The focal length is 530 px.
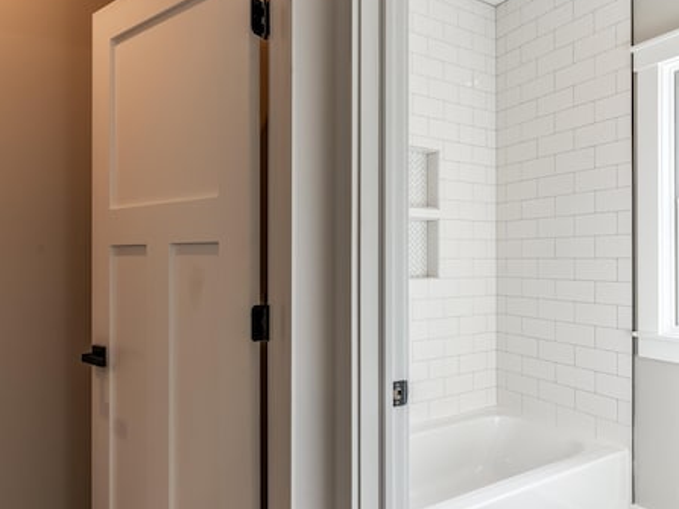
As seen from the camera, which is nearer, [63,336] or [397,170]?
[397,170]

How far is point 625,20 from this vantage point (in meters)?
2.47

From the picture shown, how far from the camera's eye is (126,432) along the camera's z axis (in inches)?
62.7

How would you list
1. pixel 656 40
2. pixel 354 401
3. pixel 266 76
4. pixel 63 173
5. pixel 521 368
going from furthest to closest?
1. pixel 521 368
2. pixel 656 40
3. pixel 63 173
4. pixel 266 76
5. pixel 354 401

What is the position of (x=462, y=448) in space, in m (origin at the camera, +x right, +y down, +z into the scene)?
(0.68, 1.08, 2.89)

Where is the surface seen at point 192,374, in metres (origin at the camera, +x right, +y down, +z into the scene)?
(-0.38, 0.31, 1.37)

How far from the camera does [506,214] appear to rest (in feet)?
10.2

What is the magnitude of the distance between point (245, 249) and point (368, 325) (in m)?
0.34

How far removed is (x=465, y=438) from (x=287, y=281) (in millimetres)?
2207

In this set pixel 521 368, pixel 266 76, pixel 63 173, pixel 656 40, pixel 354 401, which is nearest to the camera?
pixel 354 401

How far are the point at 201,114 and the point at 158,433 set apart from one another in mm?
864

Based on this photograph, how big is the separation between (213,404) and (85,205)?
101 cm

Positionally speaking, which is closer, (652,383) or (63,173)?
(63,173)

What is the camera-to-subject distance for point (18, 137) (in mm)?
1796

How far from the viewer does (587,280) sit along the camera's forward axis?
2.64 m

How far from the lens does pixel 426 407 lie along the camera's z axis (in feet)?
9.52

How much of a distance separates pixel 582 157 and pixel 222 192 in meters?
2.09

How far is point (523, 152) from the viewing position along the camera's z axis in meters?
2.98

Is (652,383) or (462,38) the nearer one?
(652,383)

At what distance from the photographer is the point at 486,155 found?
10.2 feet

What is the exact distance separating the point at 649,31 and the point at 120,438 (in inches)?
108

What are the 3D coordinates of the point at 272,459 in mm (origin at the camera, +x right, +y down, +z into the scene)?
(-143, 441, 1141)

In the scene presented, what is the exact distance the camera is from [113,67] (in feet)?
5.45
